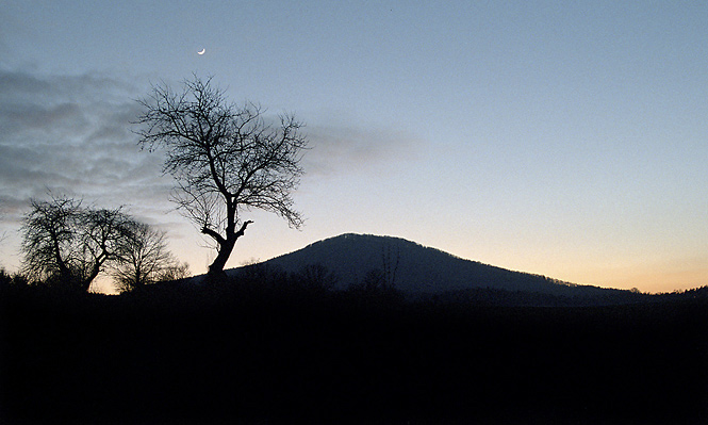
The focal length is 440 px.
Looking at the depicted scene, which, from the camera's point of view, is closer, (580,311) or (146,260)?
(580,311)

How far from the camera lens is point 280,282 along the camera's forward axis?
467 inches

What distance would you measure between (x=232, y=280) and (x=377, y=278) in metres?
6.01

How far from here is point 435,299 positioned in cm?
1337

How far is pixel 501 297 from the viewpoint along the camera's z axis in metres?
25.5

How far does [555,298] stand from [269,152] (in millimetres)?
27103

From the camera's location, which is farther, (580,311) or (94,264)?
(94,264)

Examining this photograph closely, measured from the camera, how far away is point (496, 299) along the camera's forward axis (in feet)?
66.9

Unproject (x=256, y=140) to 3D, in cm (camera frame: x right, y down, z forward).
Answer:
(-433, -320, 1966)

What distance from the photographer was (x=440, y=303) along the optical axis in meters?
12.7

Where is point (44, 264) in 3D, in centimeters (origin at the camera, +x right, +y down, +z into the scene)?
(-2103, 354, 3019)

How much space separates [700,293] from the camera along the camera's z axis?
579 inches

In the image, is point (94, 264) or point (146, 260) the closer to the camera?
point (94, 264)

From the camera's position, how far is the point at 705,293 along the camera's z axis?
1389cm

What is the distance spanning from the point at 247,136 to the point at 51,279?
30.1 feet

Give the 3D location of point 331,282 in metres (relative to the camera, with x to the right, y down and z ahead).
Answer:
(-0.70, 2.19, 13.84)

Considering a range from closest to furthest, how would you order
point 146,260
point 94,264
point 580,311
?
point 580,311
point 94,264
point 146,260

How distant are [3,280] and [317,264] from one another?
922cm

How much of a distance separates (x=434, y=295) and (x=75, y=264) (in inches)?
1088

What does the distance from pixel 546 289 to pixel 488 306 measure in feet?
226

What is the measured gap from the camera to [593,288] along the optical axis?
211 feet

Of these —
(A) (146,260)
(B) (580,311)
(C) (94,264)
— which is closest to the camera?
(B) (580,311)

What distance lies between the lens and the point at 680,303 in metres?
12.1
